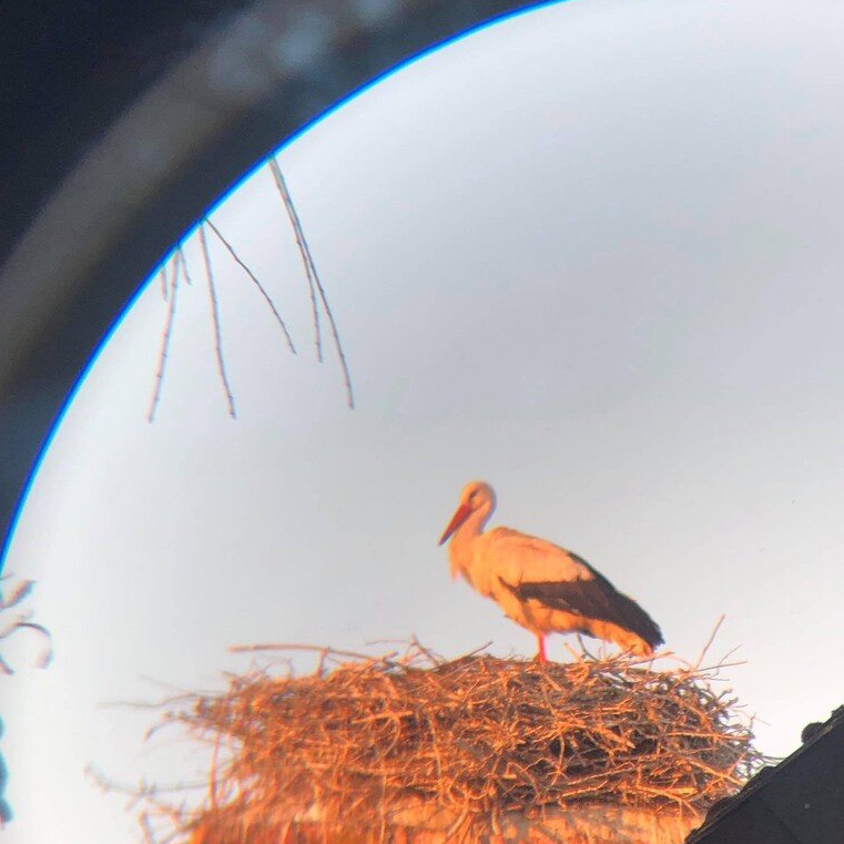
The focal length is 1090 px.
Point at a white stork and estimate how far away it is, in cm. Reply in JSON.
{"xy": [541, 581], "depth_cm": 347.2}
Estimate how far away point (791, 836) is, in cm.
157.9
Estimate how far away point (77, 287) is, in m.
1.70
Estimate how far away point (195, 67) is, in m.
1.67
